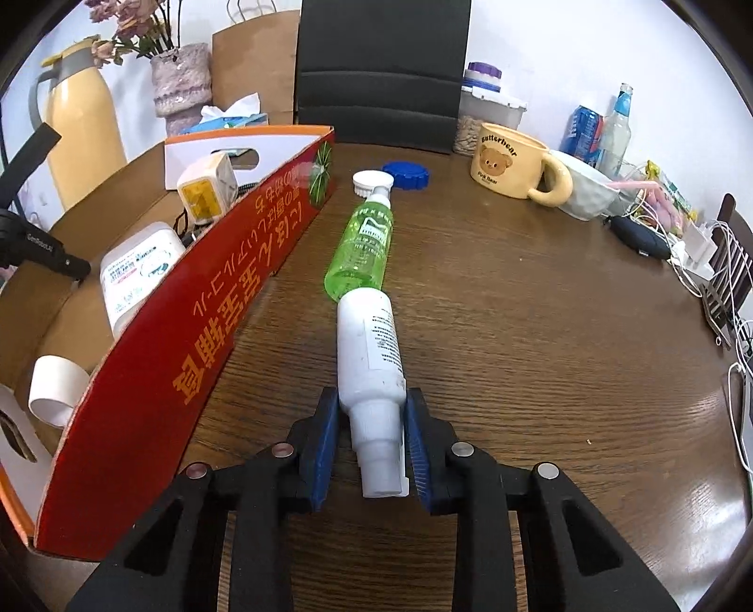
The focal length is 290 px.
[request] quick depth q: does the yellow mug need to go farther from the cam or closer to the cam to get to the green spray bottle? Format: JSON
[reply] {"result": "closer"}
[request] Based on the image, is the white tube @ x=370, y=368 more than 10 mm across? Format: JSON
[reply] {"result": true}
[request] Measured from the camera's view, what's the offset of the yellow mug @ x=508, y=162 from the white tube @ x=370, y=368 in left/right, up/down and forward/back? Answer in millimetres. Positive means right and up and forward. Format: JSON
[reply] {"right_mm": 161, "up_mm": 203, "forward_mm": 166}
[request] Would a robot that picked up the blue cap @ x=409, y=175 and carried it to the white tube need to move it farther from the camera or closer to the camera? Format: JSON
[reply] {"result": "closer"}
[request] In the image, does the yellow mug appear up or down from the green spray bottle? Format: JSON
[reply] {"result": "up"}
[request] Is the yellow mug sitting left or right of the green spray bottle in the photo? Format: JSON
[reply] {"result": "right"}
